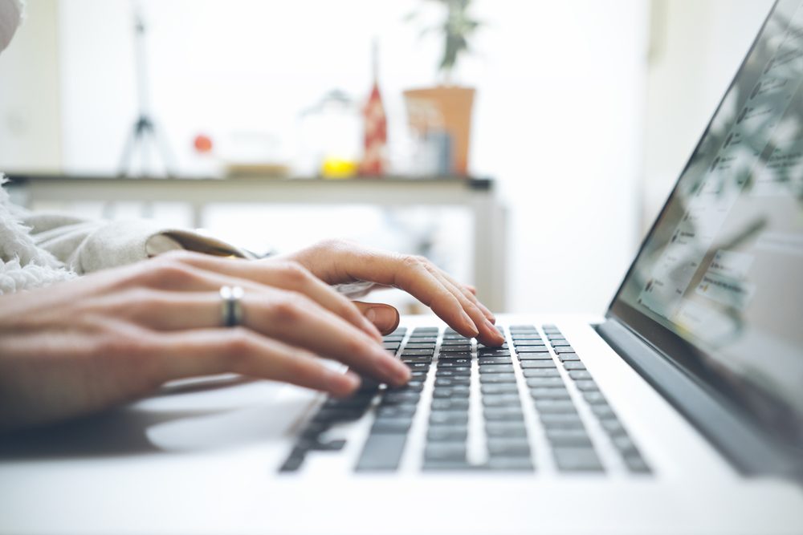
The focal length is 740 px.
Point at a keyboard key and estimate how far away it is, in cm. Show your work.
Location: (447, 466)
Edge pixels: (421, 466), (477, 467)
Size in the image = √((477 - 421)² + (467 - 466)²) = 56 px
True size ≈ 1.7 cm
Distance = focal length · true size / size in the image = 740 · 1.7 / 56 = 22.5 cm
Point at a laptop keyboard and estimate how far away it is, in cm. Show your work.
Location: (489, 411)
Edge pixels: (309, 421), (611, 408)
Size in the image = √((611 - 309)² + (421 - 408)²) = 302 px
True size ≈ 10.3 cm
Distance = focal length · true size / size in the image = 740 · 10.3 / 302 = 25.2 cm
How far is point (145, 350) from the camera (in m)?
0.237
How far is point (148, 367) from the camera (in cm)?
23.7
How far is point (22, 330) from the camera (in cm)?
23.5
